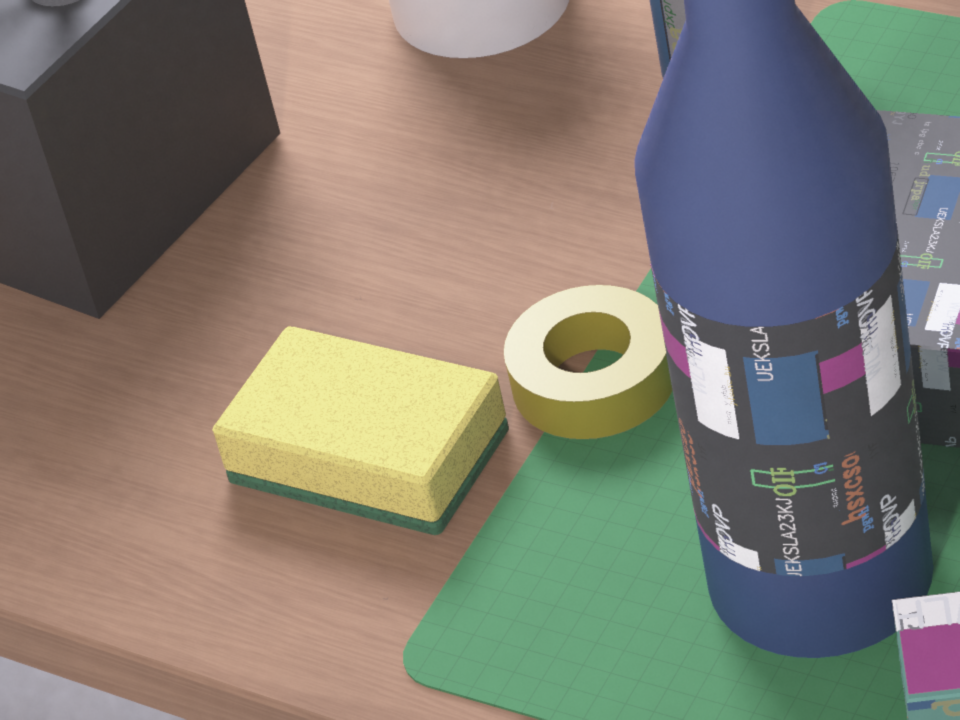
[INFO] sensor-to-sponge at pixel [362, 429] distance: 1.2 m
[INFO] distance point [660, 343] to point [266, 130]: 0.2 m
[INFO] Euclidean distance point [794, 301] to point [426, 611]: 0.2 m
[INFO] point [30, 390] depth value: 1.2 m
[INFO] distance from point [190, 70] to the sponge at pixel [362, 429]: 0.2 m
[INFO] depth at point [266, 130]: 1.3 m
[INFO] shallower of point [818, 15] and point [426, 611]: point [426, 611]
